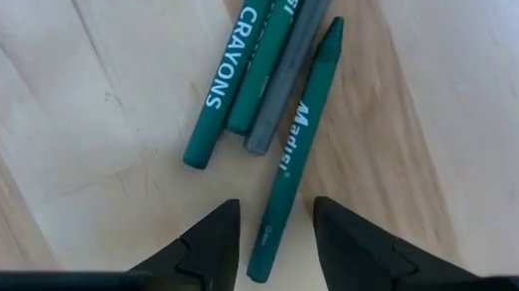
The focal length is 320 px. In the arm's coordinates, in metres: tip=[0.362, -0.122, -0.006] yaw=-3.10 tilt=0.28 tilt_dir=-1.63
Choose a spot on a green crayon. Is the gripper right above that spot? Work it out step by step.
Green crayon: at (292, 164)
Spot straight below the gripper: (279, 213)
Gap right in the image ≈ 0.004 m
Gap up in the image ≈ 0.017 m
Image right, in the arm's axes = (cos(yaw), sin(yaw)) = (cos(-3.10), sin(-3.10)) = (-0.999, -0.042)
Image up, in the arm's axes = (-sin(yaw), cos(yaw)) = (0.042, -0.999)
Move = gap right * image right + gap up * image up = 0.004 * (-0.999, -0.042) + 0.017 * (0.042, -0.999) = (-0.003, -0.017) m
New position = tip + move = (0.362, -0.122) + (-0.003, -0.017) = (0.359, -0.139) m
Length of the move = sqrt((-0.003)^2 + (-0.017)^2) = 0.017 m
Lined up (within 0.02 m)? 0.017 < 0.02, so yes
